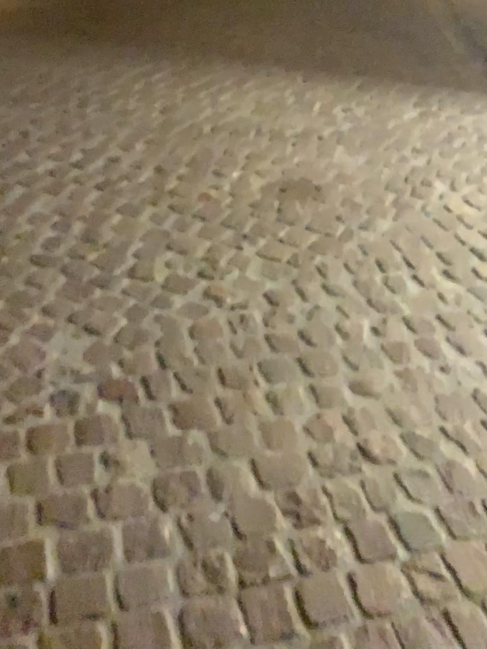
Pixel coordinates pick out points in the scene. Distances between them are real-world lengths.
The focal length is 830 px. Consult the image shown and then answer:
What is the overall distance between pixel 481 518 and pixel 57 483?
2.78ft

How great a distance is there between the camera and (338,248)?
256cm

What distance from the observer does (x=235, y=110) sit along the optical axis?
11.7ft

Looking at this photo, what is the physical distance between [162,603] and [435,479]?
2.08 feet

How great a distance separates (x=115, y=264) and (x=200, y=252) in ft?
0.85

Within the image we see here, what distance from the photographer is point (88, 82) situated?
378 centimetres

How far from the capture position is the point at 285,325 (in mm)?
2186

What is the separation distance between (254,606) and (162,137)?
7.23 feet

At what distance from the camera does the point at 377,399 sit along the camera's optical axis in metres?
1.97

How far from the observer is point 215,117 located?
348 centimetres

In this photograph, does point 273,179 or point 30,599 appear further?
point 273,179

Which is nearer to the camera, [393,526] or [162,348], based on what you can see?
[393,526]

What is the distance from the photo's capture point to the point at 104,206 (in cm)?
272

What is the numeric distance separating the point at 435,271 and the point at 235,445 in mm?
976

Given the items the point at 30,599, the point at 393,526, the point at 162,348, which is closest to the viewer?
the point at 30,599

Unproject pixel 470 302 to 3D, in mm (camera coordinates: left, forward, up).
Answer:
(-637, 2336, 62)

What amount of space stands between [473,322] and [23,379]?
1.19 m

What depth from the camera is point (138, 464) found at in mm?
1746

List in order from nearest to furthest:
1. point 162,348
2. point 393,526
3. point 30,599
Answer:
point 30,599 < point 393,526 < point 162,348

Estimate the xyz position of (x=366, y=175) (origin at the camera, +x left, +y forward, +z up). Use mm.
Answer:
(-456, 3054, 554)

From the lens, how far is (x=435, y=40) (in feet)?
15.2

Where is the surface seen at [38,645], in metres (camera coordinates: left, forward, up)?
(0.34, 1.39, -0.52)
